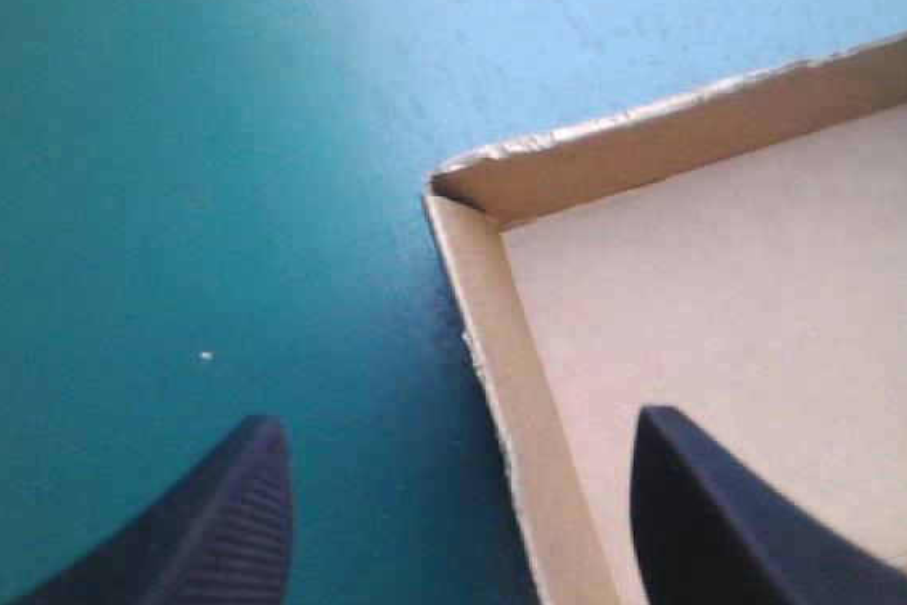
Q1. How far the fingers are from the box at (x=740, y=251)?
A1. 23.1 cm

